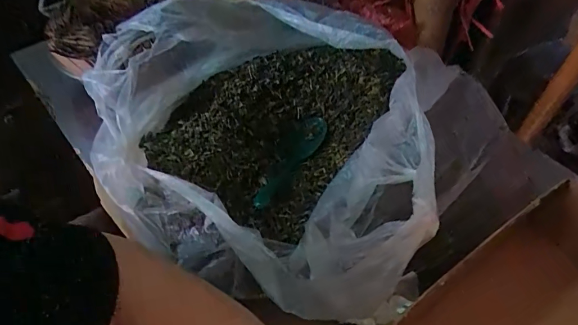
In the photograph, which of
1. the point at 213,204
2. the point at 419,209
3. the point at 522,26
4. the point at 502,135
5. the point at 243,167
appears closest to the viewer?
the point at 419,209

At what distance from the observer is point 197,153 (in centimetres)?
39.0

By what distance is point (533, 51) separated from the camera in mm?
797

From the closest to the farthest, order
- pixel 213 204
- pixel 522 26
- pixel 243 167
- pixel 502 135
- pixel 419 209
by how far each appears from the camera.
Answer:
pixel 419 209, pixel 213 204, pixel 243 167, pixel 502 135, pixel 522 26

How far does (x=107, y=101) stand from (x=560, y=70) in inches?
25.44

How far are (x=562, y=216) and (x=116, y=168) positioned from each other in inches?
17.18

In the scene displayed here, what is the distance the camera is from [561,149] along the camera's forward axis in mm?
703

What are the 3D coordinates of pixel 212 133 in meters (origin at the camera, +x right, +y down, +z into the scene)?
(-0.077, -0.029, 0.401)

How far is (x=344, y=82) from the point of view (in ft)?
1.51

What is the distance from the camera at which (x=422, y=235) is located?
0.24 meters

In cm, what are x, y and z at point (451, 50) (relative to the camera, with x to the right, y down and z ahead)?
(29.9, -20.6, 73.8)

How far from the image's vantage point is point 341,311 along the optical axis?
0.27 meters

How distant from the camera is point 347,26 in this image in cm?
39.6

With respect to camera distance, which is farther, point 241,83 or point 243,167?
point 241,83

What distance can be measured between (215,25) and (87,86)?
146 mm

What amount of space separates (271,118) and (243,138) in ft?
0.18

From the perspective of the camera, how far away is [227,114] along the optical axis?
42.3cm

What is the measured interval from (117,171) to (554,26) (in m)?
0.83

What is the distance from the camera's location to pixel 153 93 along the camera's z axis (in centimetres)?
44.0

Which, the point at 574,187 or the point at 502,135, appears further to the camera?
the point at 502,135

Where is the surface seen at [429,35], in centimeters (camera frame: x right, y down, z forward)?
(23.5, -21.3, 67.3)

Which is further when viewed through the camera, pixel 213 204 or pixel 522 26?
pixel 522 26

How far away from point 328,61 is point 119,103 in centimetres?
23.5
